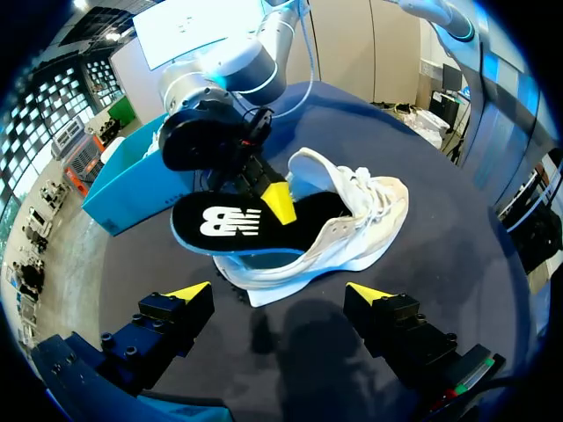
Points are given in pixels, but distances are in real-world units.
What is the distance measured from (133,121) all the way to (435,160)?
19.354 feet

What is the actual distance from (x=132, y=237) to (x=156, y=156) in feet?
0.731

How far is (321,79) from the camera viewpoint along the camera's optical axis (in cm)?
171.9

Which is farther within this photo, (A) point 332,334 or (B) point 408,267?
(B) point 408,267

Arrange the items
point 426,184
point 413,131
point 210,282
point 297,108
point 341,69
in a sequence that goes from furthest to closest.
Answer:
point 341,69 > point 297,108 > point 413,131 > point 426,184 > point 210,282

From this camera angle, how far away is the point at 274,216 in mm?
171

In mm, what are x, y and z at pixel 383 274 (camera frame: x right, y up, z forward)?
(145, -83, 221)

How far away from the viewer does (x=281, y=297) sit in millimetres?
225

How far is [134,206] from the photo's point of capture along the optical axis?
33.6 centimetres

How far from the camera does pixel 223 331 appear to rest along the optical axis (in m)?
0.211

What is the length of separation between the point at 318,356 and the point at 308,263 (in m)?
0.128

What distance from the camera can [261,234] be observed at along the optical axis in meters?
0.150

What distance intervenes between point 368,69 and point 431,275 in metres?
2.531

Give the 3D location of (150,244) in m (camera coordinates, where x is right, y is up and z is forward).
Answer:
(-0.276, -0.063, 0.326)

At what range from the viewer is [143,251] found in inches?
12.51

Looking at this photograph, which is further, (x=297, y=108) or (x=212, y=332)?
(x=297, y=108)

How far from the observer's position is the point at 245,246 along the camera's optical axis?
13.4 cm

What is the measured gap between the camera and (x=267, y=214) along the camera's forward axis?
167mm

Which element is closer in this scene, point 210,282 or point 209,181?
point 209,181

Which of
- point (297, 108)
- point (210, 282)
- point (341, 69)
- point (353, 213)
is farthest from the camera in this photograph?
point (341, 69)

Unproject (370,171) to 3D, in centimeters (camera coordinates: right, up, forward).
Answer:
(18.4, 8.8, 33.9)

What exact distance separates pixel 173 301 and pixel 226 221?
0.079m

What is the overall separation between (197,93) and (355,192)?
232 mm
